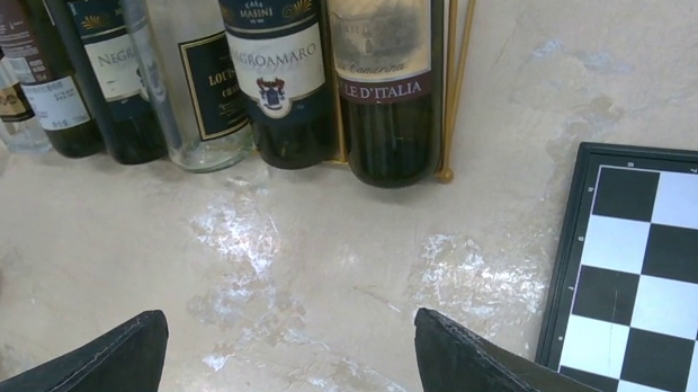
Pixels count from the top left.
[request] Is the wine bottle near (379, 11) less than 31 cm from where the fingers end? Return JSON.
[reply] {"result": true}
